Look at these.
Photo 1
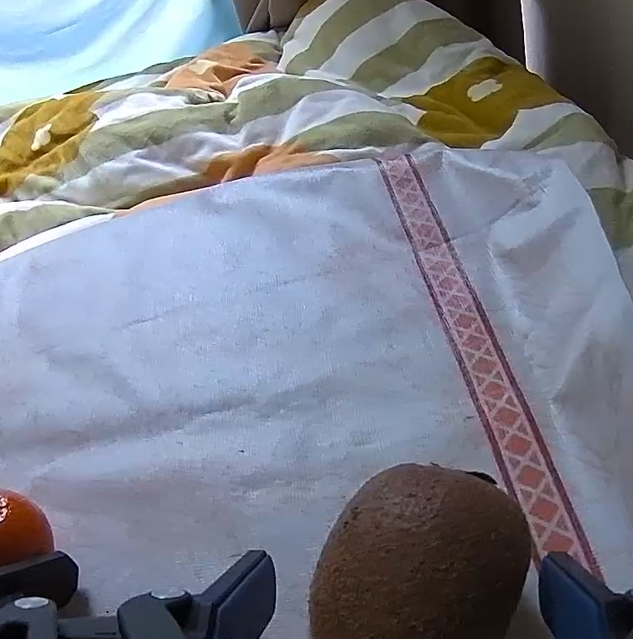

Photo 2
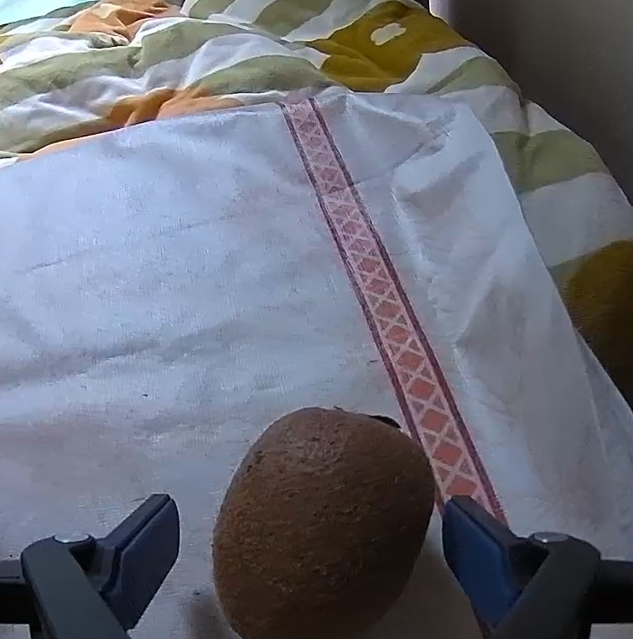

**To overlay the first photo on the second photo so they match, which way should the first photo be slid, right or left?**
left

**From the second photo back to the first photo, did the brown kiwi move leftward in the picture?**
no

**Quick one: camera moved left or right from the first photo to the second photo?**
right

